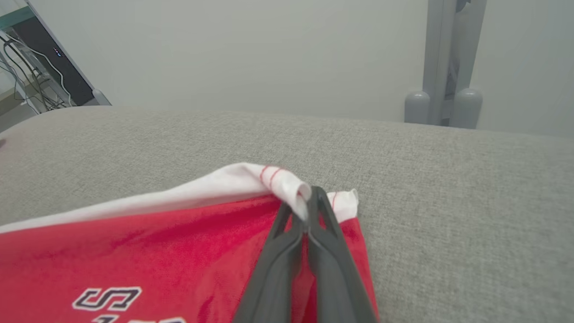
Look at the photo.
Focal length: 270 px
Distance (the surface at column 191, row 78, the surface at column 351, row 100)	0.410 metres
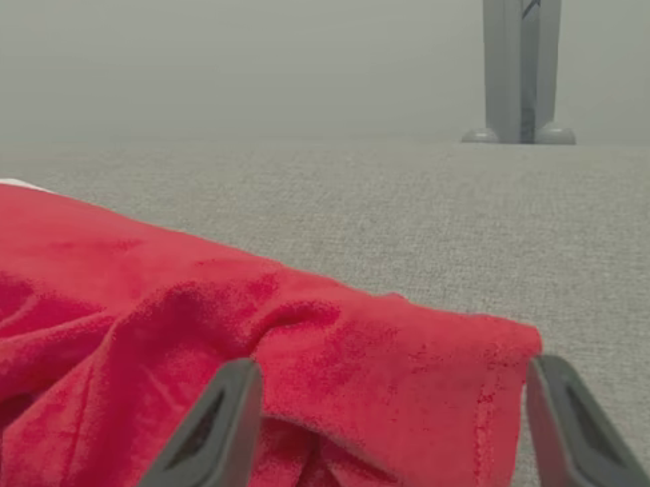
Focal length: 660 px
Distance (the surface at column 291, row 34, the surface at column 130, row 200)	0.365 metres
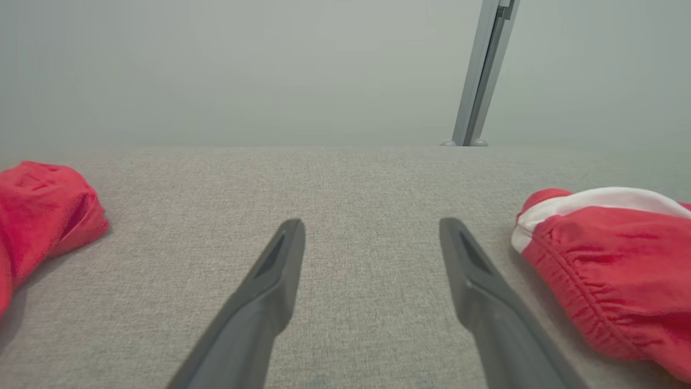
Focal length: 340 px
Distance (the surface at column 687, row 75, the surface at column 44, row 337)	1.038 metres
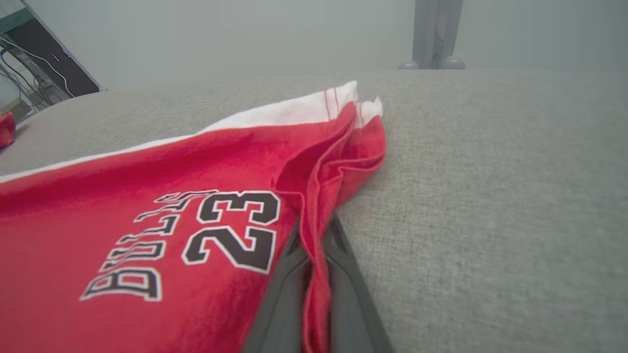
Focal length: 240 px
Distance (the surface at column 534, row 129, the surface at column 546, row 21)	0.396 metres
